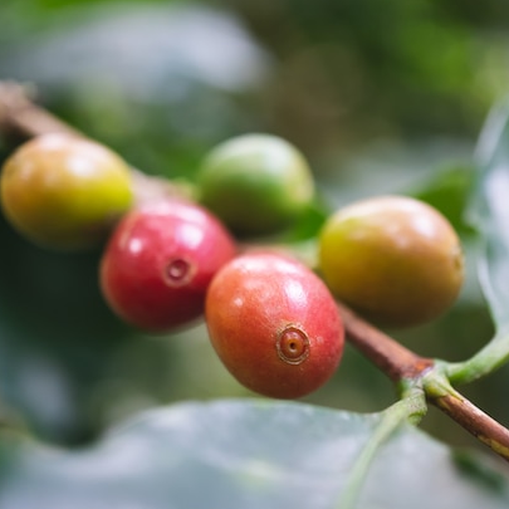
**Question:** Is the ripe red berry at (274,324) more than 3 centimetres in width? (Y/N)
**Answer:** N

